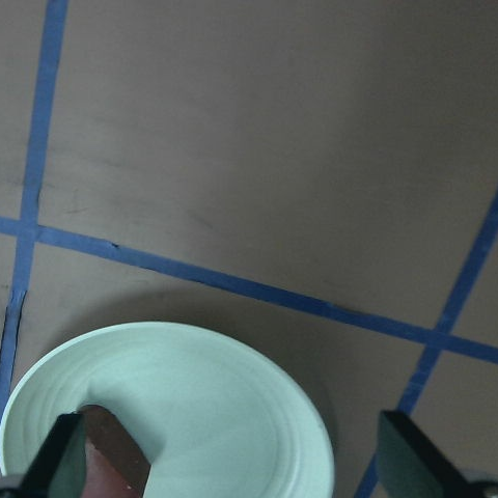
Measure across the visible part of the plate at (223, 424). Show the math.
True span ≈ 17.7 cm
Edges: (5, 409), (314, 409)
Span in the image = 314 − 5 = 309 px
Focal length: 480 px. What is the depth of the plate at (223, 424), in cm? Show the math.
Distance = focal length × true span / span in the image = 480 × 17.7 / 309 = 27.5 cm
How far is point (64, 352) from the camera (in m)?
0.270
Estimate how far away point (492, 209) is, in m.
0.248
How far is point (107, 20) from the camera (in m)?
0.236
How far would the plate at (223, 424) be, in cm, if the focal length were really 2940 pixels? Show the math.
Distance = focal length × true span / span in the image = 2940 × 17.7 / 309 = 168.4 cm
